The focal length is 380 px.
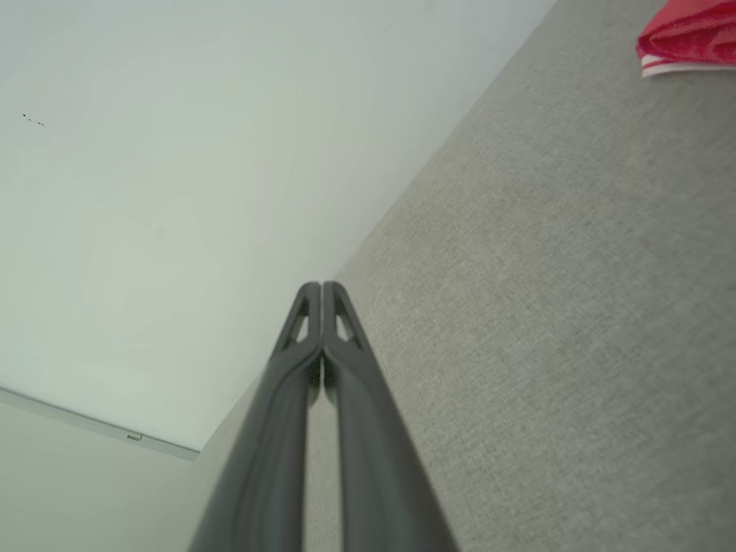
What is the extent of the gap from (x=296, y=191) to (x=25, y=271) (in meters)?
0.593

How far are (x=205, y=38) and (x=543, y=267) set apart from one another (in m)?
0.542

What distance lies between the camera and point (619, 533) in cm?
14.4

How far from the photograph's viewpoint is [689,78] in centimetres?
20.0

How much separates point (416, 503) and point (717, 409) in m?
0.143

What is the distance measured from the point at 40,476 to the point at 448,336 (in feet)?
3.578

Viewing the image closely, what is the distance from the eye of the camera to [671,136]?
194 mm

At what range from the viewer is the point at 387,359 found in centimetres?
29.4

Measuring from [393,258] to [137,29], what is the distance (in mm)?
494

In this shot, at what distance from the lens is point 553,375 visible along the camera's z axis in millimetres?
188

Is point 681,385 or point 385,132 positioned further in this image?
point 385,132

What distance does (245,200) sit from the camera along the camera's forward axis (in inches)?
25.06

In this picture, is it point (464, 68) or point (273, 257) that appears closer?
point (464, 68)

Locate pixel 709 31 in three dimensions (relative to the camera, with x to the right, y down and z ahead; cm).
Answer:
(14.2, -10.1, 16.3)

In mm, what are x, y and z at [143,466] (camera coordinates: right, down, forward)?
(-622, 534, 963)

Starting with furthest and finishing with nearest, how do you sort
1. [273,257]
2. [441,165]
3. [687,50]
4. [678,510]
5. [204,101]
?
[273,257] > [204,101] > [441,165] > [687,50] > [678,510]

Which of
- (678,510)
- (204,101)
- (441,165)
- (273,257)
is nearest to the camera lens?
(678,510)

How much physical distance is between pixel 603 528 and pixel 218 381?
2.916 ft

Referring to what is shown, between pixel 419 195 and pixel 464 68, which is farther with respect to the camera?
pixel 464 68

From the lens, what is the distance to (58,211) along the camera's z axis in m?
0.608

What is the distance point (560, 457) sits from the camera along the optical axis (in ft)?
0.557

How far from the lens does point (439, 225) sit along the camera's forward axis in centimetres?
32.6

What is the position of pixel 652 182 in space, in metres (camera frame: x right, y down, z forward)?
(0.134, -0.044, 0.192)
